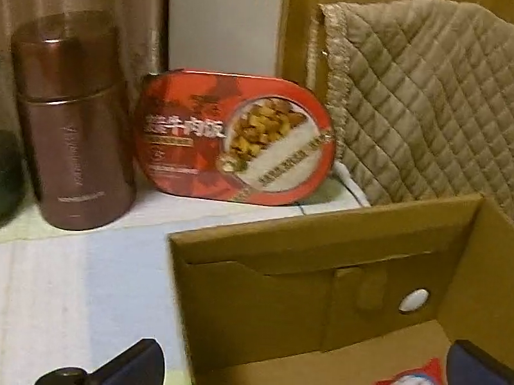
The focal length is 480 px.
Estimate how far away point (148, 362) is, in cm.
12.5
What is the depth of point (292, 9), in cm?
52.1
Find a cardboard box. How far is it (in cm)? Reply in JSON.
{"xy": [288, 307], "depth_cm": 31.2}
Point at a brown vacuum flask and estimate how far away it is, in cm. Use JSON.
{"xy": [70, 86], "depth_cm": 36.2}
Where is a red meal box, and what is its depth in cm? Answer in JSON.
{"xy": [210, 135], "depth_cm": 46.6}
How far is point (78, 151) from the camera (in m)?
0.395
